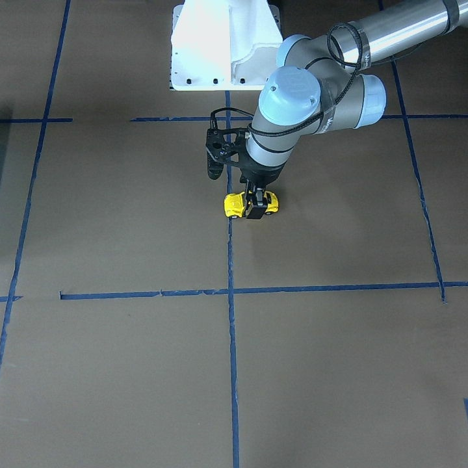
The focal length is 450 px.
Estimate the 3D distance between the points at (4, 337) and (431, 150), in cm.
92.3
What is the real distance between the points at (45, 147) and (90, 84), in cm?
18.7
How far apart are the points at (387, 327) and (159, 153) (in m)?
0.579
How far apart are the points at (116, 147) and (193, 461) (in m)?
0.632
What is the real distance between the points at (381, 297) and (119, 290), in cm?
48.6
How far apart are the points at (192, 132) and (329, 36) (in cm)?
36.8
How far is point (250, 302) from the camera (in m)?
0.823
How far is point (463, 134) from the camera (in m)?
1.009
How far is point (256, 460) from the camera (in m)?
0.723
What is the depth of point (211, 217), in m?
0.890
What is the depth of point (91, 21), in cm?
109.2
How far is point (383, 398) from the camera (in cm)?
76.6
